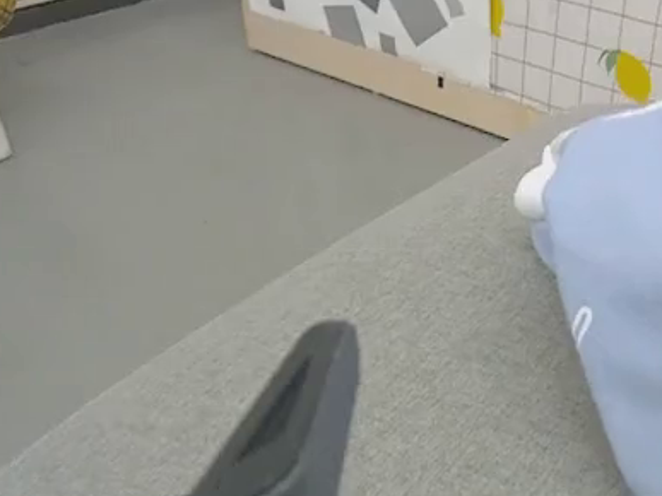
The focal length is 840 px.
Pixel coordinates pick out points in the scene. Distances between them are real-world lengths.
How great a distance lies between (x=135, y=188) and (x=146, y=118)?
246 millimetres

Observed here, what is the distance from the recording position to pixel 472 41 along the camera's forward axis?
1250 mm

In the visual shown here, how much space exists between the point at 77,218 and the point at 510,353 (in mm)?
1012

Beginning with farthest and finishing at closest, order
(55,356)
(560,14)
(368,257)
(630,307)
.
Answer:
(560,14)
(55,356)
(368,257)
(630,307)

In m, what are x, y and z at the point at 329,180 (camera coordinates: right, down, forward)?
(0.001, -0.101, 1.264)

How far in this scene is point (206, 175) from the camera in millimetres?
1307

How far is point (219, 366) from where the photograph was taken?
1.134 ft

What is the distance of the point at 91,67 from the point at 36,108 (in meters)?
0.188

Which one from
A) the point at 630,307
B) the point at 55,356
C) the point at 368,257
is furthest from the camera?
the point at 55,356

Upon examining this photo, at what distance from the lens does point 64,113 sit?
5.059 ft

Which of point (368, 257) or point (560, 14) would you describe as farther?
point (560, 14)

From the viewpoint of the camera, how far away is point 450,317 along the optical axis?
340 mm

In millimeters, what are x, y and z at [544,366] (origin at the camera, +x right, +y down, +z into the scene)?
(79, 44, 303)

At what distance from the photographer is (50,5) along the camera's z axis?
1.844 m

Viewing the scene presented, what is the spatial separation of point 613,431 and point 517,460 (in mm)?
36

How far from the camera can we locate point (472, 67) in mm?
1270

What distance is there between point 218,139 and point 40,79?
1.537 ft

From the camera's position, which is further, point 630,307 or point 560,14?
point 560,14

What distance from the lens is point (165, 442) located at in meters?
0.315

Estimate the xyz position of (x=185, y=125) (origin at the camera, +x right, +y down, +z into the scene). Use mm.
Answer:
(-233, -203, 1459)

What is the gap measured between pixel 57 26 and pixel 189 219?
92.7cm

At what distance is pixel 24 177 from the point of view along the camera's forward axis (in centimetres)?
135.4
